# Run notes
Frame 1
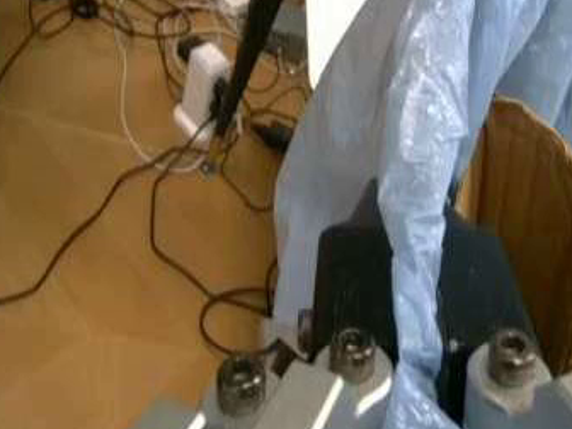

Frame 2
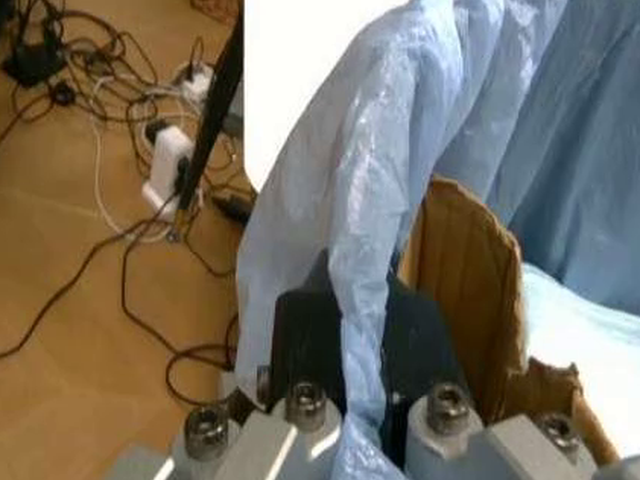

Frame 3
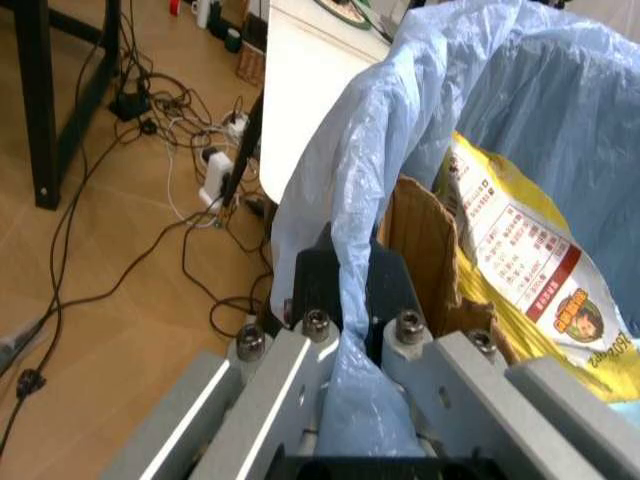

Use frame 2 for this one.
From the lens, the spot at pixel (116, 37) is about 1.74m away.
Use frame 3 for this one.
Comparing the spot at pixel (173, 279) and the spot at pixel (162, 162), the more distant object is the spot at pixel (162, 162).
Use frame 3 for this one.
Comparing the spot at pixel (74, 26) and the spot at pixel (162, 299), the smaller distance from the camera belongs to the spot at pixel (162, 299).
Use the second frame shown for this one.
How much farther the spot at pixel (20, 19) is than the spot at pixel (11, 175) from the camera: 0.32m.
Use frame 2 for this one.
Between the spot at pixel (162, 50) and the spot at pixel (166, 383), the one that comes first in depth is the spot at pixel (166, 383).
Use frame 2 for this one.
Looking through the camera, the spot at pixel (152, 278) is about 1.22m away.
